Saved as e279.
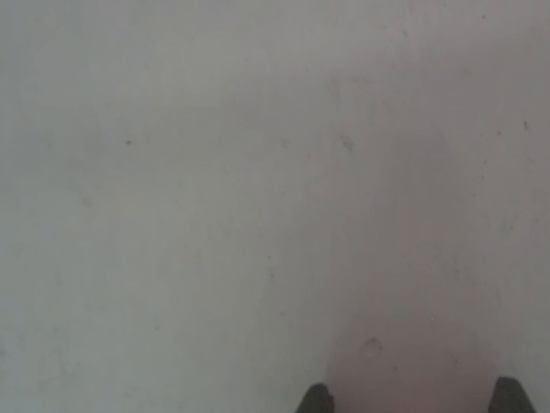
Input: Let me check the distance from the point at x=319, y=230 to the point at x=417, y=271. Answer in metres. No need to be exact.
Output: 0.02 m
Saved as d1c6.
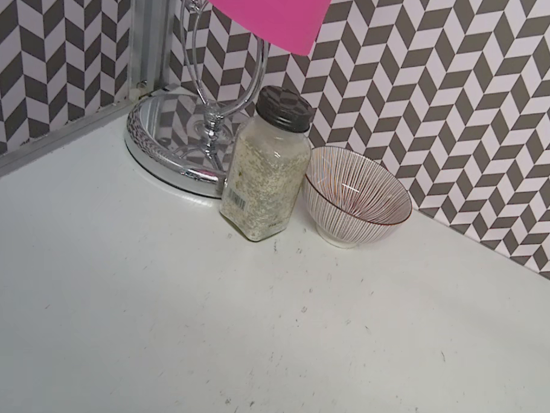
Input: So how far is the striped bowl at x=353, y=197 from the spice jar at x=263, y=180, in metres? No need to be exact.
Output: 0.14 m
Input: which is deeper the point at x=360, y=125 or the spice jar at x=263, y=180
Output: the point at x=360, y=125
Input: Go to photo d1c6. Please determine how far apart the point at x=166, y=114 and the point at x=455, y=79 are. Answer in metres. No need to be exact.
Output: 0.32 m
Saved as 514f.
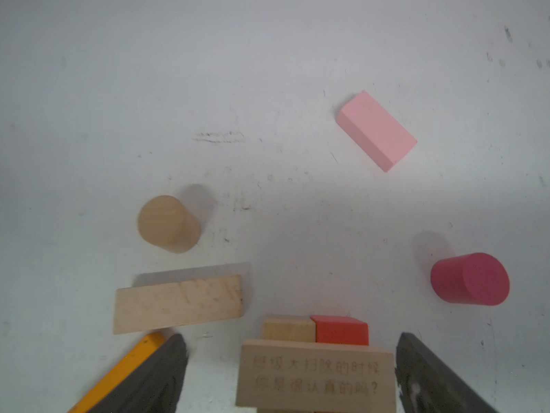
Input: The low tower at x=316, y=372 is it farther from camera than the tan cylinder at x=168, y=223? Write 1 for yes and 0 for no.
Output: 0
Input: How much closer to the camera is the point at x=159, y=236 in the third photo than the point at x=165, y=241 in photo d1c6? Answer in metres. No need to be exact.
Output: 0.21 m
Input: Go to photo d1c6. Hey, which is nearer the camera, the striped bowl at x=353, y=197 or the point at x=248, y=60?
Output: the striped bowl at x=353, y=197
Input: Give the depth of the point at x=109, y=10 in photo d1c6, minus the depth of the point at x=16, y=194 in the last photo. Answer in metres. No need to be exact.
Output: 0.32 m
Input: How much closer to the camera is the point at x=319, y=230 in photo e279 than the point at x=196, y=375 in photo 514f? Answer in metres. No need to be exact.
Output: 0.04 m
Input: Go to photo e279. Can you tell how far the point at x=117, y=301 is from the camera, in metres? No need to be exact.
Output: 0.11 m
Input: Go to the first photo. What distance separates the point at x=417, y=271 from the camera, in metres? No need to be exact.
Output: 0.10 m
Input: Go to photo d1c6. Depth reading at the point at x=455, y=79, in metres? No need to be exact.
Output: 0.46 m
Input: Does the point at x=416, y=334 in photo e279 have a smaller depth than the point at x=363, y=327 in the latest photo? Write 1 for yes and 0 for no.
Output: 1
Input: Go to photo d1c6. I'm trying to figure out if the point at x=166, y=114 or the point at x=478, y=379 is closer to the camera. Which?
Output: the point at x=478, y=379
